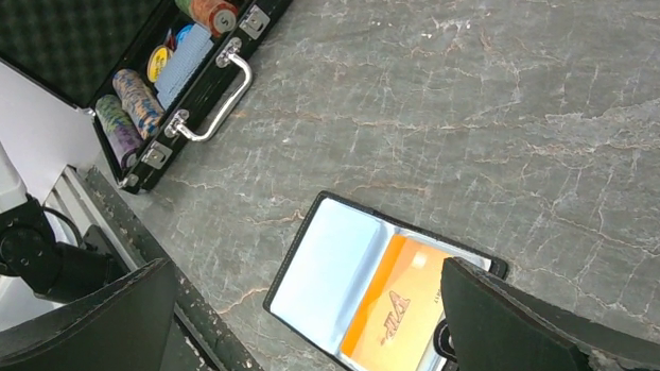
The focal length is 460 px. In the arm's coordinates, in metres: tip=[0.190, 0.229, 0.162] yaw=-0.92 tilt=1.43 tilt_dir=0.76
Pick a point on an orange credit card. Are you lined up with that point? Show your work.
Orange credit card: at (387, 340)
Spot straight below the gripper: (472, 349)
Error right in the image ≈ -0.047 m
Error up in the image ≈ 0.011 m
Image right, in the arm's axes = (cos(yaw), sin(yaw)) = (cos(-0.92), sin(-0.92)) = (0.606, -0.796)
Image up, in the arm's axes = (-sin(yaw), cos(yaw)) = (0.796, 0.606)
Move = error right × image right + error up × image up = -0.047 × (0.606, -0.796) + 0.011 × (0.796, 0.606) = (-0.020, 0.044) m
New position = tip + move = (0.190, 0.229) + (-0.020, 0.044) = (0.170, 0.273) m
Distance to move = √((-0.020)² + 0.044²) = 0.048 m
Lined up (within 0.02 m)? 0.048 ≥ 0.02, so no
